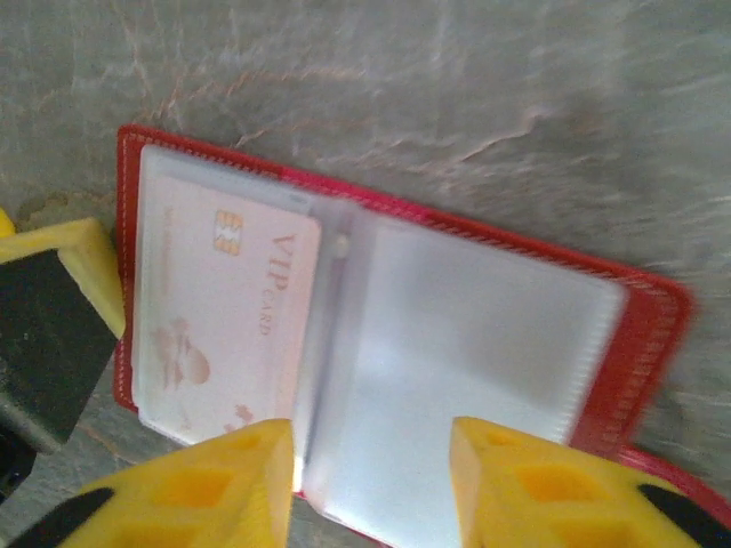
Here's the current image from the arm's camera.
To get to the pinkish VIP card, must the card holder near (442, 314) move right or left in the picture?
left
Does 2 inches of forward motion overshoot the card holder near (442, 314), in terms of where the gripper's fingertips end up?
yes
